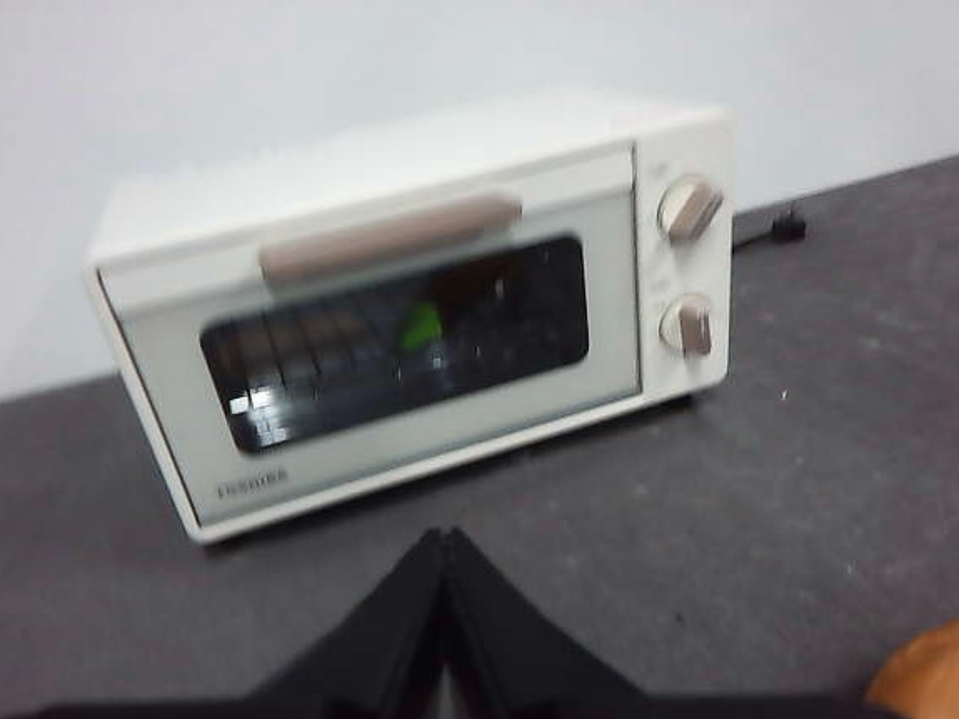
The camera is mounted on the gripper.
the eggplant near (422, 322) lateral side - Left.
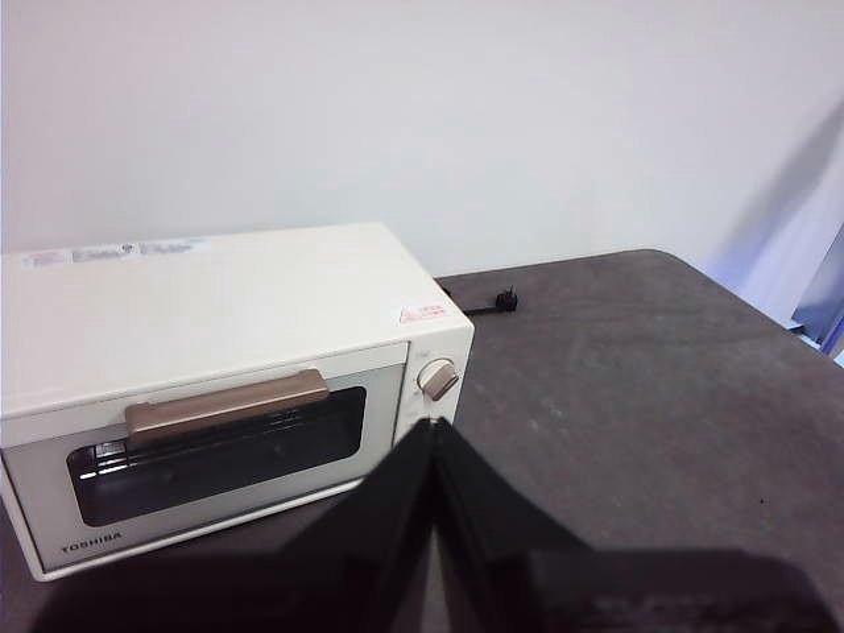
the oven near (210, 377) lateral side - Left.
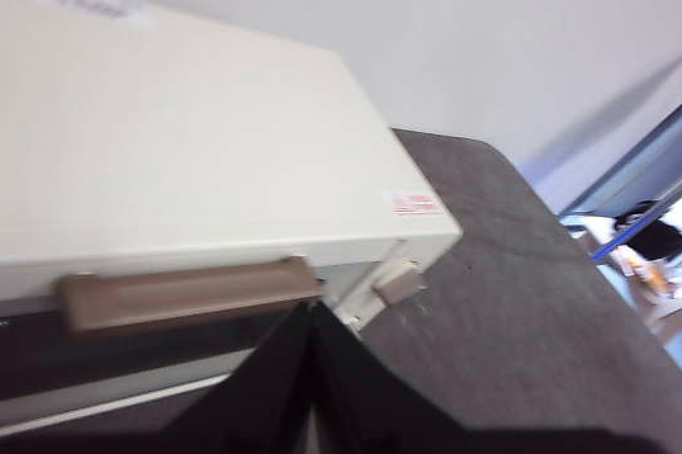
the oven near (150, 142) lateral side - Left.
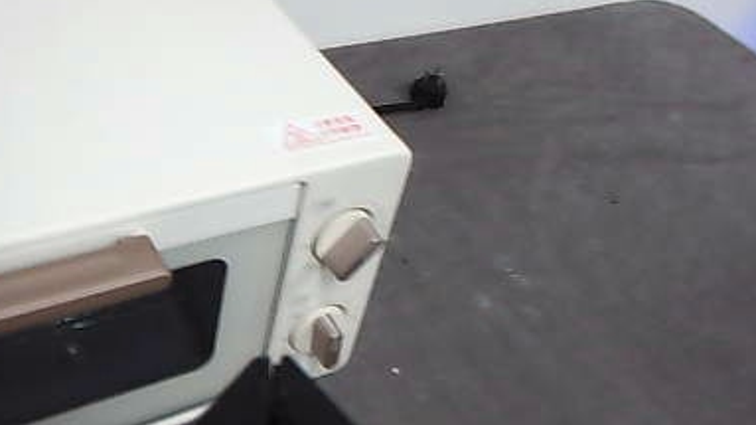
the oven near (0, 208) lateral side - Left.
